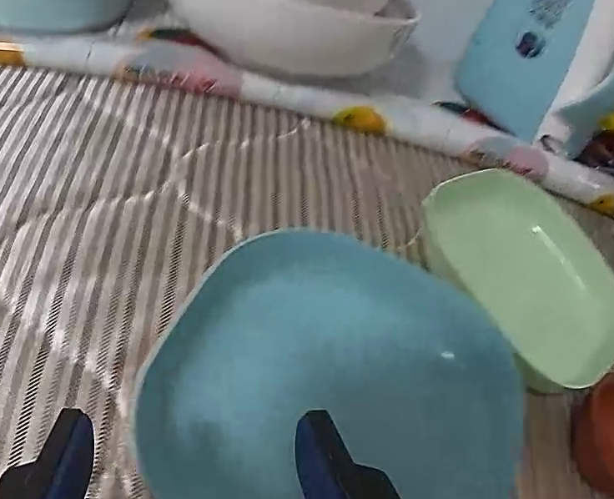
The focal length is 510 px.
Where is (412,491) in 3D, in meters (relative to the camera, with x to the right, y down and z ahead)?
(0.045, 0.093, 0.184)

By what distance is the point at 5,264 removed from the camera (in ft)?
0.67

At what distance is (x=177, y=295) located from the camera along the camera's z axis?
221mm

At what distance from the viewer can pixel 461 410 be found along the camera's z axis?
0.672 feet

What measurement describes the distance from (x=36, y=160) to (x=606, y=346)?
34.9 centimetres

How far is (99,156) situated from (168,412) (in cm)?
15.7

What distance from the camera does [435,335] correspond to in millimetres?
221

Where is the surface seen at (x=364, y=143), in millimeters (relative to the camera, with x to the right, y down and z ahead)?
(41, -72, 346)

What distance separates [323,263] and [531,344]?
0.15m

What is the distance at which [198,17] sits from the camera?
0.30 metres

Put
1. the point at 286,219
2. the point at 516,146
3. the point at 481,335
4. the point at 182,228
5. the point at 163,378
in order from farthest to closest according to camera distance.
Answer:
1. the point at 516,146
2. the point at 286,219
3. the point at 182,228
4. the point at 481,335
5. the point at 163,378

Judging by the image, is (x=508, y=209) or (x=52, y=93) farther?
(x=508, y=209)

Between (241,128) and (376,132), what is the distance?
95 millimetres

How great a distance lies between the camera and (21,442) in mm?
158

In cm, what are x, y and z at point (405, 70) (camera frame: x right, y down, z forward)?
(9.8, -16.6, 45.5)

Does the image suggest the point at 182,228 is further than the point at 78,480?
Yes

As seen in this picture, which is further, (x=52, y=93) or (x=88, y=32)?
(x=88, y=32)

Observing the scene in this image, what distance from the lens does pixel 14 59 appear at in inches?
11.11

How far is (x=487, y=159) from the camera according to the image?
0.37 m

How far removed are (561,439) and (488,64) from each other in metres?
0.31

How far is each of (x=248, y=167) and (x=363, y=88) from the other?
0.461 feet

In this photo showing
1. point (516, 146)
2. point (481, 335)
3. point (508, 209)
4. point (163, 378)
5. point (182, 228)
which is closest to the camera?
point (163, 378)

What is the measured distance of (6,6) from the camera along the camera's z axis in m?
0.30
